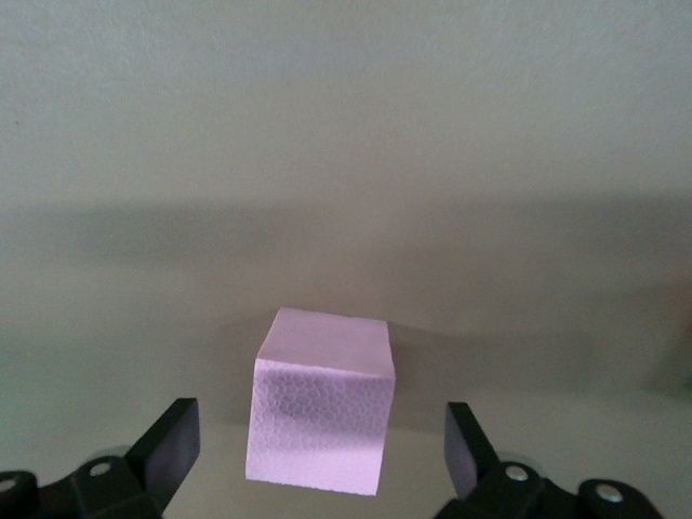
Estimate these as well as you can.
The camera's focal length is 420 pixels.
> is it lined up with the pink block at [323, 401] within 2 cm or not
Yes
